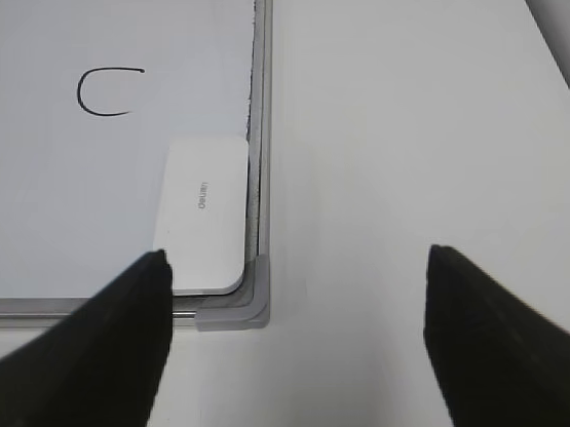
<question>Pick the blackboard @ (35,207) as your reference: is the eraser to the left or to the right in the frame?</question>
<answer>right</answer>
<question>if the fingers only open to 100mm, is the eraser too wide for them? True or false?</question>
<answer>false</answer>
